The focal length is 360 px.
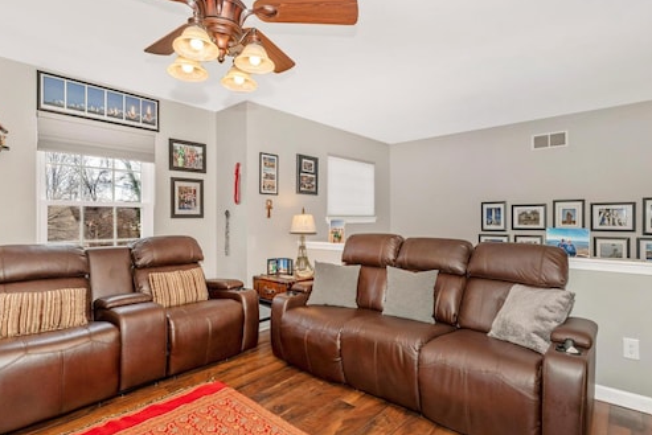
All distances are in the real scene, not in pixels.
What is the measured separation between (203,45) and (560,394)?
242cm

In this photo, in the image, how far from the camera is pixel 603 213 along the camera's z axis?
4.16 meters

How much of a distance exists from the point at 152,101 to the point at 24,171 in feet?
4.46

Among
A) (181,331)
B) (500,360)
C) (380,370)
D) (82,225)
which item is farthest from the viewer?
(82,225)

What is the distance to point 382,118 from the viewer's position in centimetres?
477

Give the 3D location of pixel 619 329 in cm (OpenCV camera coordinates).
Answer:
(206, 79, 237)

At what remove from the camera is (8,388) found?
213cm

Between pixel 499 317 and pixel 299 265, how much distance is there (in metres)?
2.49

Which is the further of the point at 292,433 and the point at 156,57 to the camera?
the point at 156,57

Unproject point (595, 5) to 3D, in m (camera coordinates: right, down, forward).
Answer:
(1.72, -1.34, 2.25)

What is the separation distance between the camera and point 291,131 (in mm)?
4607

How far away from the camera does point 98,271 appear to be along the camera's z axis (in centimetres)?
311

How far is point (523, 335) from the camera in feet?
6.90

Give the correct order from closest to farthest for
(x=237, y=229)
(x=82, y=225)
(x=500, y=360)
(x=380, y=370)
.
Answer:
(x=500, y=360), (x=380, y=370), (x=82, y=225), (x=237, y=229)

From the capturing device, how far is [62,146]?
3.40 metres

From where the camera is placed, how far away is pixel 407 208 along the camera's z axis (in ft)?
19.9

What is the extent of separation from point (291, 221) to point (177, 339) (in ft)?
6.71

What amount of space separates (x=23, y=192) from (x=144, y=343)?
5.75 feet

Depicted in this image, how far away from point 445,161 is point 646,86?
252 cm

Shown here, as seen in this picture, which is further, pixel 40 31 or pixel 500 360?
pixel 40 31

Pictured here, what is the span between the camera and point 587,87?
11.8 ft

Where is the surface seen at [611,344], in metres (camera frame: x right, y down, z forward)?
(2.03, 0.90, 2.39)
